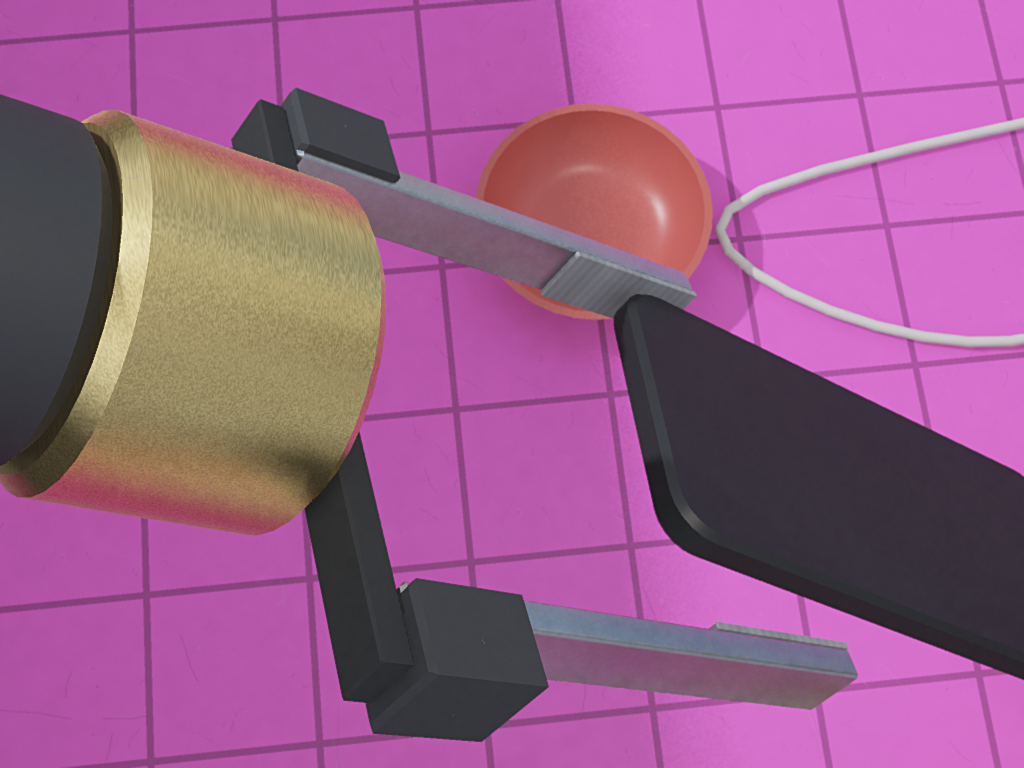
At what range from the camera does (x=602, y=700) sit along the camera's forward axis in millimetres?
525

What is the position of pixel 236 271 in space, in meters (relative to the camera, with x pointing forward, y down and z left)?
(0.209, -0.016, 0.039)

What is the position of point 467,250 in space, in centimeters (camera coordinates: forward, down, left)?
(30.7, -2.8, 0.9)

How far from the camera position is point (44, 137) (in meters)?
0.202

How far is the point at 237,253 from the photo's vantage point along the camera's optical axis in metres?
0.209

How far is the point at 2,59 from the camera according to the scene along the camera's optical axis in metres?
0.607

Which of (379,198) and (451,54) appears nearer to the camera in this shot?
(379,198)

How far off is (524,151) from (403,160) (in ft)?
0.167

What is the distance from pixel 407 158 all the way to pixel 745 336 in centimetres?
15.2

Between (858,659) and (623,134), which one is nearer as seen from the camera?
(858,659)

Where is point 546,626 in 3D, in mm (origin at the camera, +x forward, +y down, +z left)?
(233, 38, -5)

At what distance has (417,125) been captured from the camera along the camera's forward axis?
59.9 centimetres

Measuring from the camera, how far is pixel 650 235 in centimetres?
58.0

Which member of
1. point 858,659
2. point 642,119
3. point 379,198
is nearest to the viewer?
point 379,198

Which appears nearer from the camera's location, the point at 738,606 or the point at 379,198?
the point at 379,198

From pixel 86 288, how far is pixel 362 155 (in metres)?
0.095

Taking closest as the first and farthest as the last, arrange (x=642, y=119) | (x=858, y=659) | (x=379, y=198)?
(x=379, y=198), (x=858, y=659), (x=642, y=119)

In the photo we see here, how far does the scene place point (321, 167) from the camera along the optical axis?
0.278 metres

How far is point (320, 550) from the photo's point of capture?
0.228m

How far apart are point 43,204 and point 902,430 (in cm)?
23.4

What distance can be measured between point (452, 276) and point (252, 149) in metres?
0.302

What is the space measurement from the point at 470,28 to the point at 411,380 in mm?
156

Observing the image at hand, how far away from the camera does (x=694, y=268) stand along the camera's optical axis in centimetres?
55.5
